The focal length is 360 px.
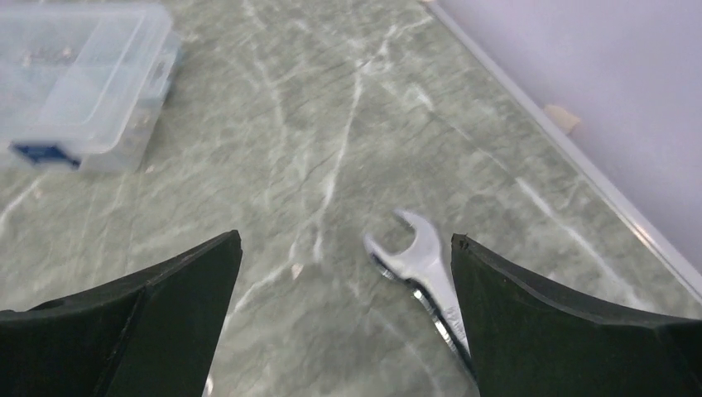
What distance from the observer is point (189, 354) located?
10.6 cm

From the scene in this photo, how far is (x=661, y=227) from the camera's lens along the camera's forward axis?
24.4 centimetres

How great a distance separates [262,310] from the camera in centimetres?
20.5

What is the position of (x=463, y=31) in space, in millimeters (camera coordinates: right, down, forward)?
(94, -147, 316)

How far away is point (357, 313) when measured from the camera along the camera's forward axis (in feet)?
0.66

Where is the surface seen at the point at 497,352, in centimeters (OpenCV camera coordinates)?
(3.9, 4.3, 9.9)

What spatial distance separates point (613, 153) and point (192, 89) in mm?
329

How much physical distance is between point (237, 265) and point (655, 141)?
26.3cm

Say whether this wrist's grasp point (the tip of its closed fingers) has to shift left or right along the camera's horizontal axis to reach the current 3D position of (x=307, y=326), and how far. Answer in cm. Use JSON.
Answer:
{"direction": "left", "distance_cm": 2.2}

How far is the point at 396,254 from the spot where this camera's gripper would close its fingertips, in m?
0.07

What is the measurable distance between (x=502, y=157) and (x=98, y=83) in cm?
28.2

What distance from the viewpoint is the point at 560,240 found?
8.61 inches

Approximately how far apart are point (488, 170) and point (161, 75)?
24.8cm

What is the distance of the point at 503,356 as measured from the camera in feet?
0.31

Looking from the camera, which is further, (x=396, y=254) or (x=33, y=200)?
(x=33, y=200)

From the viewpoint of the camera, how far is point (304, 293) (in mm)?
209

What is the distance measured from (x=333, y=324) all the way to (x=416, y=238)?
6.9 centimetres

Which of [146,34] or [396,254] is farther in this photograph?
[146,34]

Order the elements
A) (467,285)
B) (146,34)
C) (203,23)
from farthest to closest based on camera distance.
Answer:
1. (203,23)
2. (146,34)
3. (467,285)

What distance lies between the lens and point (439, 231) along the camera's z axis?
0.22 meters

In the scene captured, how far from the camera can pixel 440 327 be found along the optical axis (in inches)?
7.71

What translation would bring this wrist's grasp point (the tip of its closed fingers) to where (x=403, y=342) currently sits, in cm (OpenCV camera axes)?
(3.1, 6.0, 4.5)

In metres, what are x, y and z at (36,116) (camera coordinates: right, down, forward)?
(-0.208, -0.052, 0.230)

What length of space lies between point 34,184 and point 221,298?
222 mm

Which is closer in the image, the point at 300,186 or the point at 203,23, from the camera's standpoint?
the point at 300,186

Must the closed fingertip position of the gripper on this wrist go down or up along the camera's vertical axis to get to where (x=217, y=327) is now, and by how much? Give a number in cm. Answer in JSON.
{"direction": "down", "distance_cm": 2.7}

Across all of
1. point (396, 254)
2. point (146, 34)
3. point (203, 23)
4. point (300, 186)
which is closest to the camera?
point (396, 254)
